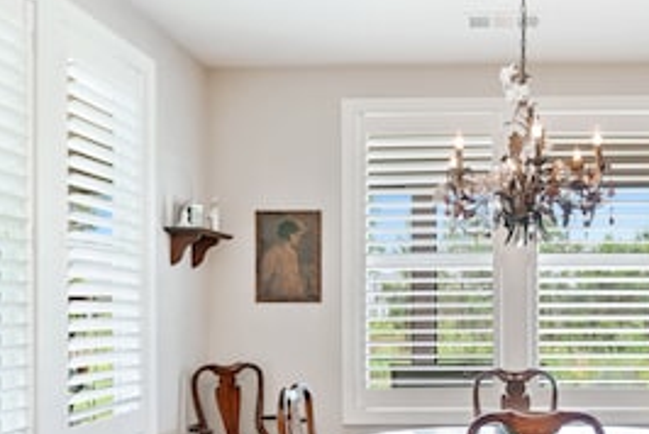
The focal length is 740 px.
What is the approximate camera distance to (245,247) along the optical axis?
471cm

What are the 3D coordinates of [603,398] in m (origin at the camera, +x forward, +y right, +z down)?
(4.05, 1.65, 1.07)

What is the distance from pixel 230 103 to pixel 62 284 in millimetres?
1923

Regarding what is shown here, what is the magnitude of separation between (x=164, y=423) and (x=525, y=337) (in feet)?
6.75

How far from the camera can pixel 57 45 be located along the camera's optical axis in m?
3.38

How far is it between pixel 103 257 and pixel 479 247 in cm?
204

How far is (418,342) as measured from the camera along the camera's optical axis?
4370 mm

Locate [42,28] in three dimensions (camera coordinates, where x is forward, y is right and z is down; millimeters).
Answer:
(3288, -1038, -698)

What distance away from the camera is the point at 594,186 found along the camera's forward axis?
8.63 ft

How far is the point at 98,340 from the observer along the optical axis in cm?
351

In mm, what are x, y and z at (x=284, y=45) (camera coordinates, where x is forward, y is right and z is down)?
(4419, -179, -929)

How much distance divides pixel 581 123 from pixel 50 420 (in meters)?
3.18

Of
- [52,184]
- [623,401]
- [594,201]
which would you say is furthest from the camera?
[623,401]

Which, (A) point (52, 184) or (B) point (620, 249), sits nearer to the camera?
(A) point (52, 184)

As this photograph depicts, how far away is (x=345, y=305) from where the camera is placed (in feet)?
14.7

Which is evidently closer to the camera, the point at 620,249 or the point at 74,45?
the point at 74,45

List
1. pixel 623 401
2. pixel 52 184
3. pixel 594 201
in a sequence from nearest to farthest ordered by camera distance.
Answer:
pixel 594 201 < pixel 52 184 < pixel 623 401

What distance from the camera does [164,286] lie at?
4.17m

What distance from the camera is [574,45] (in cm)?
406

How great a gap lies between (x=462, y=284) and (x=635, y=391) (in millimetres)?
1225

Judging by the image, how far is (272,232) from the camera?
4669 millimetres

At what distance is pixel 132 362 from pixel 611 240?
8.88 feet

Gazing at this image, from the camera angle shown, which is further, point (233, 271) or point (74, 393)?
point (233, 271)
